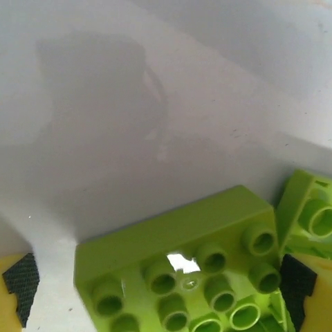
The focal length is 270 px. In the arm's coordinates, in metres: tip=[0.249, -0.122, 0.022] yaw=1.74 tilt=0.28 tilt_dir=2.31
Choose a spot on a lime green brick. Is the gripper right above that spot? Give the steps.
Lime green brick: pixel (180, 270)
Going straight down, the gripper lands at: (156, 267)
Offset right in the image ≈ 0.005 m
Offset up in the image ≈ 0.005 m
Image right, in the arm's axes = (cos(yaw), sin(yaw)) = (cos(1.74), sin(1.74)) = (-0.168, 0.986)
Image up, in the arm's axes = (-sin(yaw), cos(yaw)) = (-0.986, -0.168)
Move = offset right * image right + offset up * image up = 0.005 * (-0.168, 0.986) + 0.005 * (-0.986, -0.168) = (-0.006, 0.004) m
Goal = tip + move = (0.249, -0.122) + (-0.006, 0.004) = (0.243, -0.118) m
Length of the move = sqrt((-0.006)^2 + 0.004^2) = 0.007 m
Lined up (within 0.02 m)? 0.007 < 0.02, so yes
